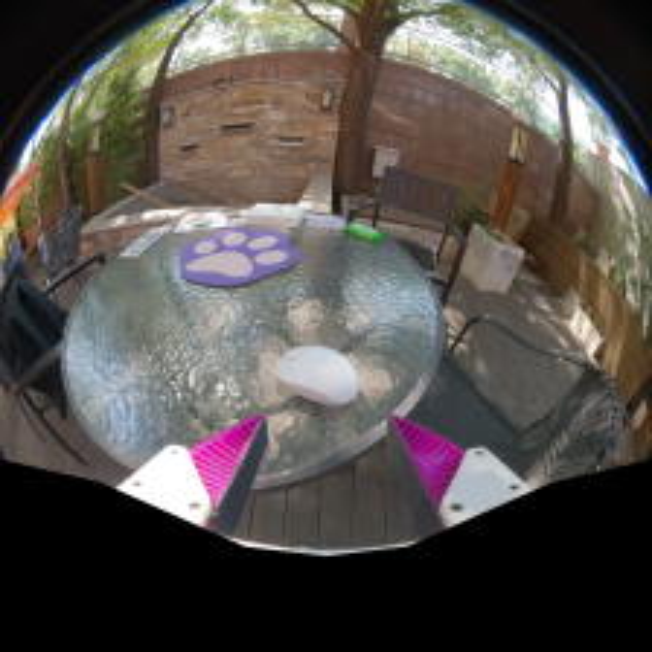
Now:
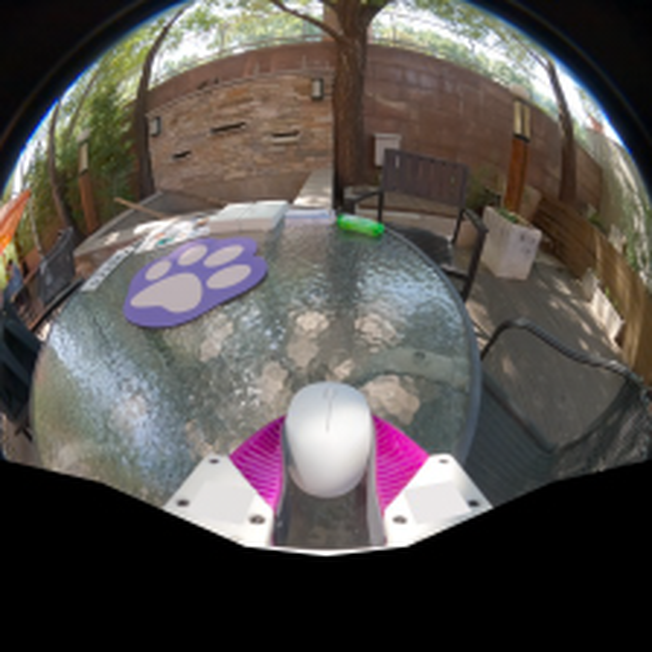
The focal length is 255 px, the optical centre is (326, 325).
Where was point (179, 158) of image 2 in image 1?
[186, 151]
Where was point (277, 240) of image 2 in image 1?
[299, 237]
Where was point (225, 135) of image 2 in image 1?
[234, 133]
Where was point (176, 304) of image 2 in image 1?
[231, 271]
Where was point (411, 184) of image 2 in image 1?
[405, 200]
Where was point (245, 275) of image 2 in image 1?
[284, 257]
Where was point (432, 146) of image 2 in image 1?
[428, 163]
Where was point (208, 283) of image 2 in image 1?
[255, 260]
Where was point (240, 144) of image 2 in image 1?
[246, 143]
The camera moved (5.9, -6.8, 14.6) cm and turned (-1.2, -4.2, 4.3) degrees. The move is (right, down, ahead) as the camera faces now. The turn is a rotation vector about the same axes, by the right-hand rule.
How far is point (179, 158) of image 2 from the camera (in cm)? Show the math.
Same point in image 1: (186, 151)
Lens distortion: too large to triangulate
Depth by eye ≈ 243.4 cm
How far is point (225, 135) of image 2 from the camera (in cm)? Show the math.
Same point in image 1: (234, 133)
Lens distortion: too large to triangulate
Depth by eye ≈ 229.9 cm
